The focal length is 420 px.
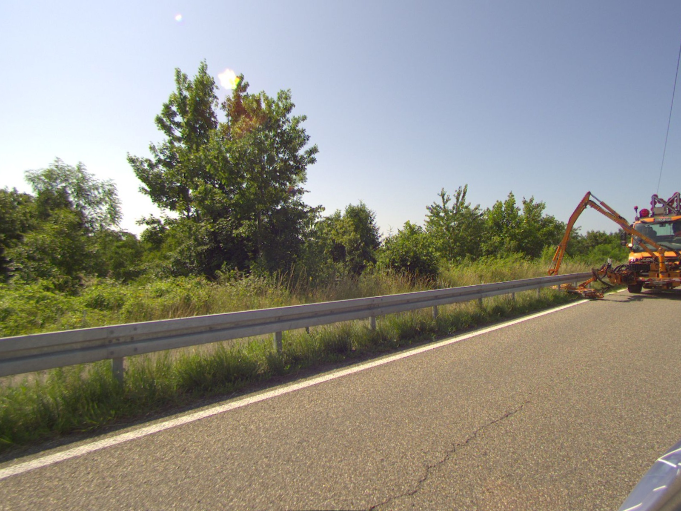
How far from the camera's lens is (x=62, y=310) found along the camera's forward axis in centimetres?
722

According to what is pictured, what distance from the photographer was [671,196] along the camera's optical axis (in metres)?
16.8

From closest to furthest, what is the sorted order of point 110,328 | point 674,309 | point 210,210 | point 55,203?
point 110,328 → point 674,309 → point 55,203 → point 210,210

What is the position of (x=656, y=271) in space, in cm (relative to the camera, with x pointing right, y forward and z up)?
(1093, 1486, -52)

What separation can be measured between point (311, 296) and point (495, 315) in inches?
166

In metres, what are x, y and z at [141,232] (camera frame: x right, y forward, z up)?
(-10.77, 22.60, 1.20)

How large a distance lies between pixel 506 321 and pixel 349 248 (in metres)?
14.2

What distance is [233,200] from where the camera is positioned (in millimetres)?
14132

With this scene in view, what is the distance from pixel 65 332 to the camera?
6450mm

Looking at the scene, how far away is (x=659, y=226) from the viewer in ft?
52.0

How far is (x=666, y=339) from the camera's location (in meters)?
7.41

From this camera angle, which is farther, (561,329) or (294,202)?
(294,202)

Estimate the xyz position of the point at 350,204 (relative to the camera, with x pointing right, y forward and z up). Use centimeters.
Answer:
(62, 2580, 303)

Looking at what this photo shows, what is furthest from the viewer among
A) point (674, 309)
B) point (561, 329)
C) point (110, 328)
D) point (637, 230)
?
point (637, 230)

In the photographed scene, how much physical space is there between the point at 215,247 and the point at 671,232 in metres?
18.1

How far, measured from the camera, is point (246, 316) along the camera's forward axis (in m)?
9.02

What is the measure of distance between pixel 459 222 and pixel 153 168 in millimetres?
17043

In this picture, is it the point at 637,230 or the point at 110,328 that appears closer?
the point at 110,328

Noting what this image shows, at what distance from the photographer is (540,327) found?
840cm

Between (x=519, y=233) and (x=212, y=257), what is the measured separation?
25187 millimetres

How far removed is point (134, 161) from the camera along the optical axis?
819 inches

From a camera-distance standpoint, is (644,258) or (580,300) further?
(644,258)

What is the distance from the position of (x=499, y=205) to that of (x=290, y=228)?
24877mm
